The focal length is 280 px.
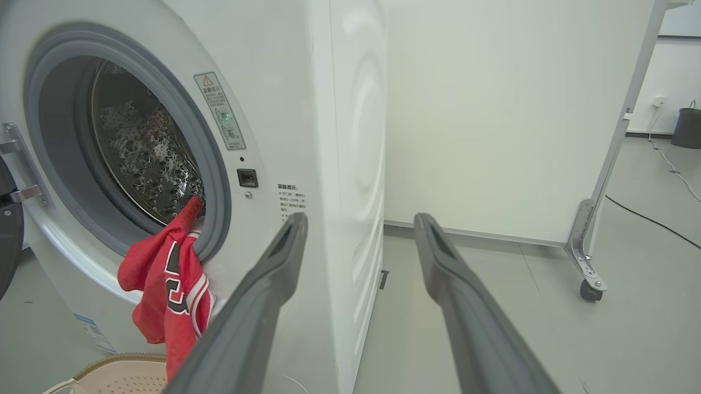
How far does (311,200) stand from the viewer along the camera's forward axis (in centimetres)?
27.9

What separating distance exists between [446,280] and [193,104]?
31.4 cm

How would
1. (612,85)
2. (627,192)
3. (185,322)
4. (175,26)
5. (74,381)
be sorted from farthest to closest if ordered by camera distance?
(627,192) → (612,85) → (74,381) → (185,322) → (175,26)

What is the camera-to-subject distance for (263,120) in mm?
259

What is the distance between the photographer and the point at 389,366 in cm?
56.5

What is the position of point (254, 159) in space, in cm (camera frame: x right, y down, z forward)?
(-10.5, -4.1, 29.7)

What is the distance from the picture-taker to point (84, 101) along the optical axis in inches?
15.89

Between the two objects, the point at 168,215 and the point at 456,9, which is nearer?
the point at 168,215

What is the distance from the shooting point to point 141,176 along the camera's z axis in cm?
49.6

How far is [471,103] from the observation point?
773mm

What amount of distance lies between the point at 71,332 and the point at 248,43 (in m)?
0.884

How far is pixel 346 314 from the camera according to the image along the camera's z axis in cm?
40.7

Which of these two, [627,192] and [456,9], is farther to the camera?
[627,192]

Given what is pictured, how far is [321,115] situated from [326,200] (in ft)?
0.274

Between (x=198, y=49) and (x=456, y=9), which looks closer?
(x=198, y=49)

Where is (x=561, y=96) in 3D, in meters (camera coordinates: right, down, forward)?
(0.542, -0.258, 0.713)

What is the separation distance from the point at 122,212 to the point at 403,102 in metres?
0.721

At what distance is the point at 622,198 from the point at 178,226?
6.412 ft

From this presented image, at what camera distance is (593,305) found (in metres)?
0.704

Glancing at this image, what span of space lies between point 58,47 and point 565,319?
1070mm

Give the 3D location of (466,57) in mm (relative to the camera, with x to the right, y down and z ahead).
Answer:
(299, -364, 737)

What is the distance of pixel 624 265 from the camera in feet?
2.801

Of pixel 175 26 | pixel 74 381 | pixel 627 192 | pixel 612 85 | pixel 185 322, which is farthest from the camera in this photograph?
pixel 627 192
